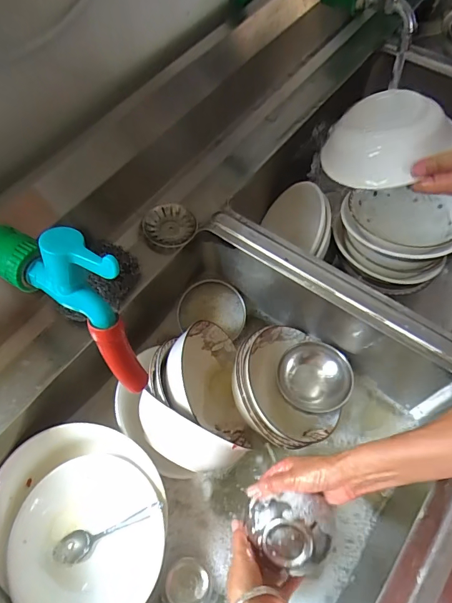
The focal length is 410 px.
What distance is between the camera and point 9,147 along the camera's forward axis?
1.366ft

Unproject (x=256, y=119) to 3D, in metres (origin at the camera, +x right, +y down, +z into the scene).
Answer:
(0.049, -0.293, 0.680)

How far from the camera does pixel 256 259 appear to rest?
1.854 ft

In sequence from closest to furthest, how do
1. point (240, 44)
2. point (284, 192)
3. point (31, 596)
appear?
point (31, 596) < point (240, 44) < point (284, 192)

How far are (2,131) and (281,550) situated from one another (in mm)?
524

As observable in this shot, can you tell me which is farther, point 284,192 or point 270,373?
point 284,192

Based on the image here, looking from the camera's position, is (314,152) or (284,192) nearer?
(314,152)

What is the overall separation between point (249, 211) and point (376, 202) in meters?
0.209

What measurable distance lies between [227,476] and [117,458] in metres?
0.150

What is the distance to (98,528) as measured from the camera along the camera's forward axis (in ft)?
1.601

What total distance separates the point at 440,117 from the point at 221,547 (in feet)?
1.994

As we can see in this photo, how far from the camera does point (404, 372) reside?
583 mm

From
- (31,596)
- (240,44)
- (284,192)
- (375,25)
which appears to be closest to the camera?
(31,596)

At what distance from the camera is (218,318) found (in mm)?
671

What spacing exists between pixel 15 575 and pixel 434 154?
71.5 centimetres

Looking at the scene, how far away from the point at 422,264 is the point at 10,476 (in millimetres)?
647

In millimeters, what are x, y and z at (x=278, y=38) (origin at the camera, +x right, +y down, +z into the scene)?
(78, -390, 632)

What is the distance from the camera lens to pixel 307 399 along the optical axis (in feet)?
1.944

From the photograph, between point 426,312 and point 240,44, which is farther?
point 426,312

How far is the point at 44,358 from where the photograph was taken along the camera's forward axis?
1.555ft

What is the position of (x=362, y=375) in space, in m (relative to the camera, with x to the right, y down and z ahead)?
(0.207, 0.114, 0.623)

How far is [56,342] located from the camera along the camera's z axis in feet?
1.575

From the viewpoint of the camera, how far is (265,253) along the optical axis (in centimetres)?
56.3
